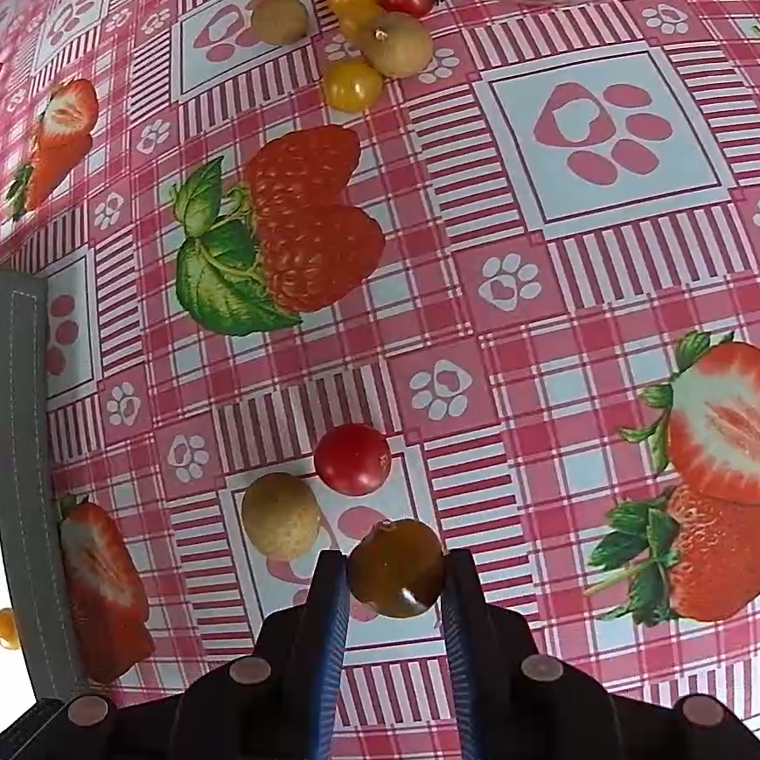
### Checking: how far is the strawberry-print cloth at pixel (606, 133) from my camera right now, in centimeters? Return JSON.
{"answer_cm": 15.1}

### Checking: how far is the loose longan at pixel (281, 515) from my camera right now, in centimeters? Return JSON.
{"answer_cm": 15.7}

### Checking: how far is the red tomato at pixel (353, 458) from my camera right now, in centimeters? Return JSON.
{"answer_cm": 15.5}

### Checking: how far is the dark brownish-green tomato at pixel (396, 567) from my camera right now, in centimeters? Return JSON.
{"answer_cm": 11.3}

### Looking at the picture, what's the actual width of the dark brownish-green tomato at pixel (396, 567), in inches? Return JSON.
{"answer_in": 0.9}

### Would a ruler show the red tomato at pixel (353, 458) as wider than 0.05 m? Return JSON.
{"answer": false}

